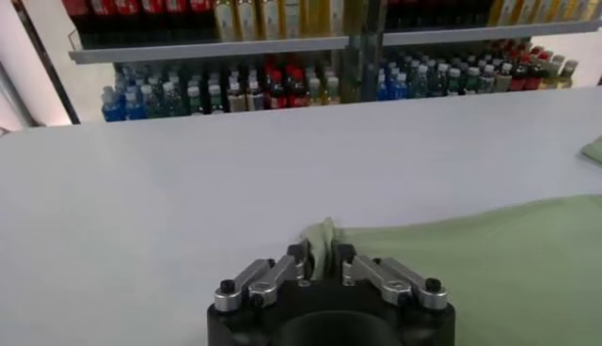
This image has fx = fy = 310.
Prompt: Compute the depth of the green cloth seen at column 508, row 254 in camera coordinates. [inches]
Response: Somewhere near 9 in.

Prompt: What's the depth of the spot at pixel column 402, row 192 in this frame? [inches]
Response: The depth is 11 in.

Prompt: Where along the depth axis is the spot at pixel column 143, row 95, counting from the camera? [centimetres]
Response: It's roughly 105 cm from the lens.

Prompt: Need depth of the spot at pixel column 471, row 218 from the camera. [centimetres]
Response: It's roughly 26 cm from the lens.

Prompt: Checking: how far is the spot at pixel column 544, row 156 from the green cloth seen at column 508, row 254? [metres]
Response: My estimate is 0.17 m.

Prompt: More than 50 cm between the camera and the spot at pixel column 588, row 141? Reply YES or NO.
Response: NO.

